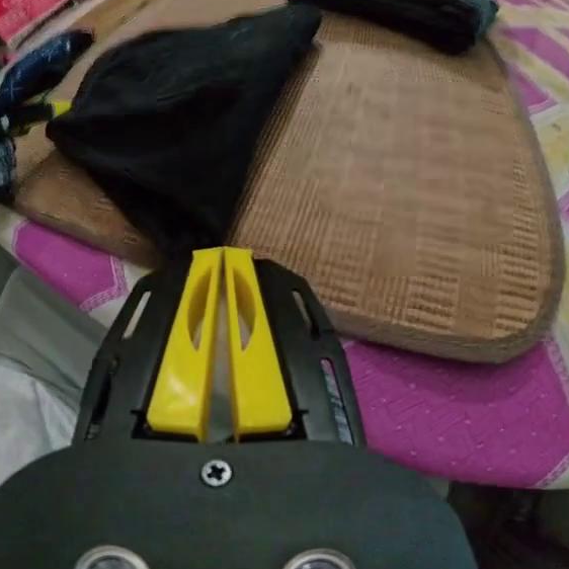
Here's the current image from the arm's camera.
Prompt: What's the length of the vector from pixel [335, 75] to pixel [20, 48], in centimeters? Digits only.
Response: 291.0

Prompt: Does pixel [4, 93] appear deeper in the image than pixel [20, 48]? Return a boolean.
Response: false

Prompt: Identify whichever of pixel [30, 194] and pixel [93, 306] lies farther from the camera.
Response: pixel [30, 194]

